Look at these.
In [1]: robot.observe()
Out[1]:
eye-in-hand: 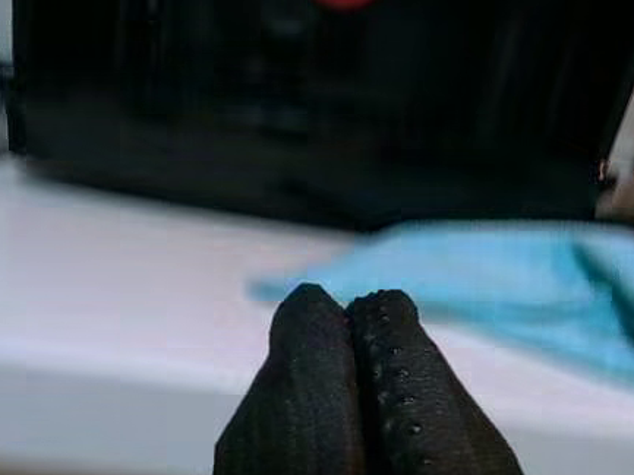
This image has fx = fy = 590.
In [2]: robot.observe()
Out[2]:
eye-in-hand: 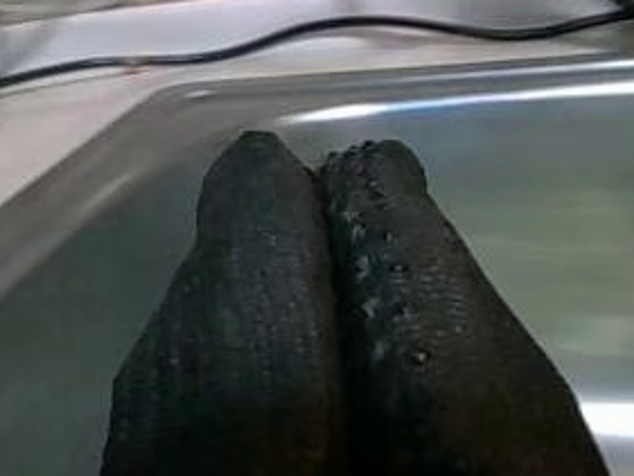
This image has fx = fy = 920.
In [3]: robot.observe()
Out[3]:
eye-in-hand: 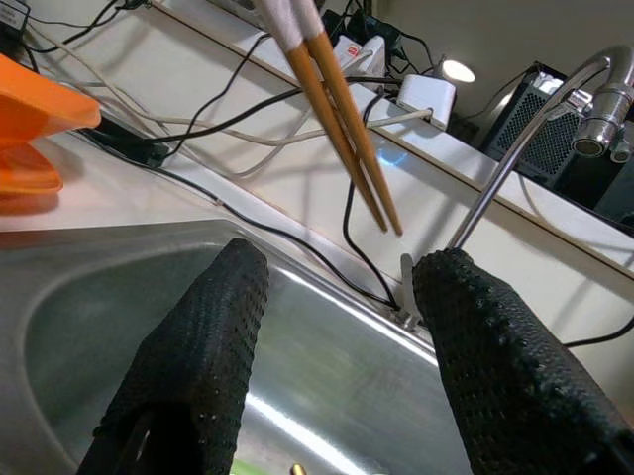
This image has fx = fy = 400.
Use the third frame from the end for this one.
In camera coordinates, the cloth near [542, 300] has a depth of 22.5 centimetres.
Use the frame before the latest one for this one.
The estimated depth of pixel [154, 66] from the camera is 53.5 centimetres.
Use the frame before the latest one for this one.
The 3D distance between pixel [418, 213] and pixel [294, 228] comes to 1.2 centimetres.
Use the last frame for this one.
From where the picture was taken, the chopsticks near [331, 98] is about 12.6 centimetres away.
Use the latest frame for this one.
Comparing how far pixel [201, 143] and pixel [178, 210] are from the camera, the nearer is pixel [178, 210].
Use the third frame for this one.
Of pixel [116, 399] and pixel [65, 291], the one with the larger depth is pixel [65, 291].
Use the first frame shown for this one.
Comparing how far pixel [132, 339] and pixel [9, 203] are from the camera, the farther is pixel [9, 203].
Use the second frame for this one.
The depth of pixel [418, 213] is 8.4 centimetres.
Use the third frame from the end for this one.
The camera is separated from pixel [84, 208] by 27.5 centimetres.
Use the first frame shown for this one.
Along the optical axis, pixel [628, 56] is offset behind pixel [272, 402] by 23.1 centimetres.
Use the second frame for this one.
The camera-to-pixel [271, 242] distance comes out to 7.5 centimetres.
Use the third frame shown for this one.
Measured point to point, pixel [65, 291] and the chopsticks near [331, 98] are 18.9 centimetres apart.
